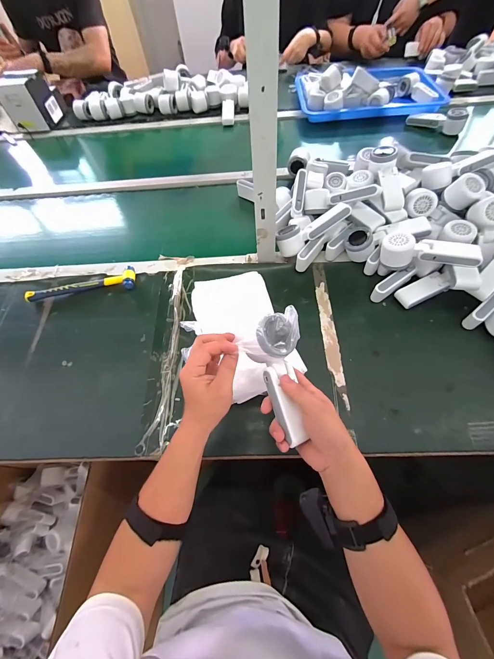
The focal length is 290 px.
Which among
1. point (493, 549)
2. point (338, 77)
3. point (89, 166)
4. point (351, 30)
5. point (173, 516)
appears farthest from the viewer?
point (89, 166)

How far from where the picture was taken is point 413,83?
97.2 centimetres

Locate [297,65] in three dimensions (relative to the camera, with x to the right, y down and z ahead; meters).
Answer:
(0.204, -1.068, 1.155)

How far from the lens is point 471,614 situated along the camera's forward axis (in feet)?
1.54

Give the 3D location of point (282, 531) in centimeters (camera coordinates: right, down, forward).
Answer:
(8.6, 48.3, 68.1)

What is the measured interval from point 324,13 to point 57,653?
200.4 centimetres

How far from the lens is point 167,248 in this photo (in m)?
0.73

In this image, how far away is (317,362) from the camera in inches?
21.21

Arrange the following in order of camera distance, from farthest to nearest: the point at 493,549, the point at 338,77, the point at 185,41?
the point at 185,41 > the point at 338,77 > the point at 493,549

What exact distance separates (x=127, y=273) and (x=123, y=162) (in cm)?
145.8

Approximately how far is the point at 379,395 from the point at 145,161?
200.1 cm

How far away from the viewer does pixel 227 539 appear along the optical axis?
1.792ft

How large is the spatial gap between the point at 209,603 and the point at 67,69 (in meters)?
1.76

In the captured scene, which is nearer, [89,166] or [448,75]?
[448,75]

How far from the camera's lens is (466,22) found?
1344 millimetres

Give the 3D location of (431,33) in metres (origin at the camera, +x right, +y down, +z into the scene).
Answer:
(0.707, -1.136, 1.095)

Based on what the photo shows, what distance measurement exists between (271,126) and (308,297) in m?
0.32

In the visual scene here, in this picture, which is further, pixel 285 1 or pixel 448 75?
pixel 285 1

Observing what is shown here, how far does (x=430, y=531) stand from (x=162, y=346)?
0.78 metres

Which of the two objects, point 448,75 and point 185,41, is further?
point 185,41

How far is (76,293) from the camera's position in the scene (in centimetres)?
65.5

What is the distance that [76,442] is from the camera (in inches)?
19.42

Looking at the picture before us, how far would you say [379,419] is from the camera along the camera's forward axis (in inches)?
19.28
